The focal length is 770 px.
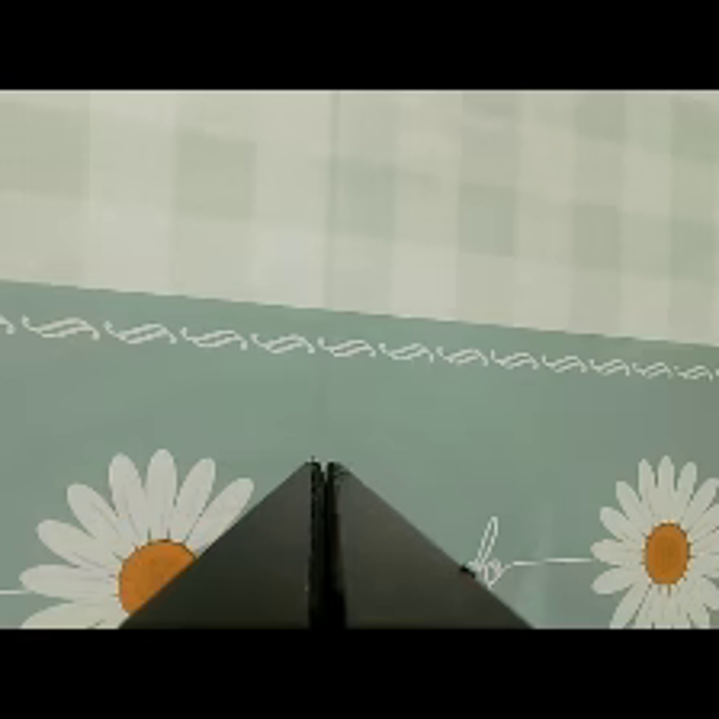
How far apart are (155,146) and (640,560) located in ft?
1.17

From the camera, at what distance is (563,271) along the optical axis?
439 mm

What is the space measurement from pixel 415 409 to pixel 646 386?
0.16 m

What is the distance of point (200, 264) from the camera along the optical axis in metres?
0.36

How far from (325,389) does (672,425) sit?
0.23m

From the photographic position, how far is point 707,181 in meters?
0.48

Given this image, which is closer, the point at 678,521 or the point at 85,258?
the point at 85,258

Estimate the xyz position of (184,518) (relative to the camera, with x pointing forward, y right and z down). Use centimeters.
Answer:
(35.4, -6.9, 6.7)

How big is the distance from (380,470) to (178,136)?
0.19 m

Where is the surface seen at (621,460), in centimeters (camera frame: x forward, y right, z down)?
(45.4, 16.9, 5.2)

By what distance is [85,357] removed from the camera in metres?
0.34

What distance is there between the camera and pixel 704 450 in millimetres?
480

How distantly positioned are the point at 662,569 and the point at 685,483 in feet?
0.18

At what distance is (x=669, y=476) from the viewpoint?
1.537 feet

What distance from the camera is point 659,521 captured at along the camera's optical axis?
1.526 ft

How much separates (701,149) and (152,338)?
35.7cm

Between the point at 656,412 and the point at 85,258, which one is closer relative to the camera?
the point at 85,258

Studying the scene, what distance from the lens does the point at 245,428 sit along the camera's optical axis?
0.37 meters

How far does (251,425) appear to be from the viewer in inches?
14.45

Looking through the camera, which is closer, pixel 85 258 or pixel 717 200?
pixel 85 258

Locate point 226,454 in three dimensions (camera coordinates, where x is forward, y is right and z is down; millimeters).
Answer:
(362, -51, 39)
